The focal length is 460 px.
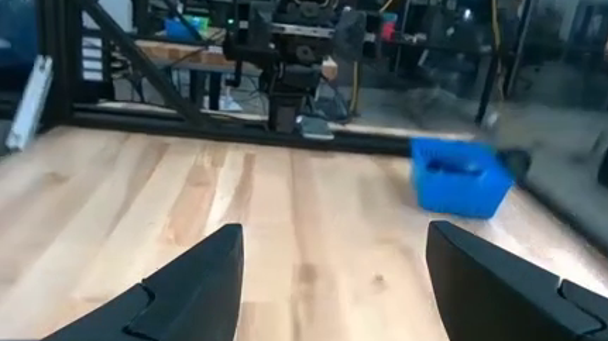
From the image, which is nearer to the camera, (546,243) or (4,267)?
(4,267)

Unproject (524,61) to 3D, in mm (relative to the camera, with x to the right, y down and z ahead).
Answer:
(2266, -1125, 4704)

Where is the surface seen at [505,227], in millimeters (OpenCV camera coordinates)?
(252, 71, 572)

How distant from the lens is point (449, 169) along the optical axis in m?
0.684

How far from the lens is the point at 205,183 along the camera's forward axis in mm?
589

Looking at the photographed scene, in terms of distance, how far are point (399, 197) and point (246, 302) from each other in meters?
0.308

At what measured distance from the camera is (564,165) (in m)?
3.736

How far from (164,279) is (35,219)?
456mm

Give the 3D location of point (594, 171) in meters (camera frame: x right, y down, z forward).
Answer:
(2.319, 0.006, 3.640)

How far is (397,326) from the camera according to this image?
374mm

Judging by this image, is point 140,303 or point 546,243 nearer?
point 140,303

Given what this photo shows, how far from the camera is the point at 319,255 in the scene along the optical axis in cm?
46.0

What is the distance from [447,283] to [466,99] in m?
4.727

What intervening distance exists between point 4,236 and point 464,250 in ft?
1.502

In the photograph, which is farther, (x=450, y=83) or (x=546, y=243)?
(x=450, y=83)

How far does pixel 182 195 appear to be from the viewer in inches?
21.66

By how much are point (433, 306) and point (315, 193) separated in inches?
9.43

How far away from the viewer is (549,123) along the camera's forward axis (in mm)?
4309

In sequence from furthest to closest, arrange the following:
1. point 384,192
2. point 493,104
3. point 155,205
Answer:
1. point 493,104
2. point 384,192
3. point 155,205

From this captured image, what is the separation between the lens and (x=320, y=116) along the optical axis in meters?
0.861

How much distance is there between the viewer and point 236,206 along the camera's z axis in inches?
21.22

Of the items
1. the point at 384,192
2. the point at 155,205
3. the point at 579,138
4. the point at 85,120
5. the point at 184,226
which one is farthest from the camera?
the point at 579,138
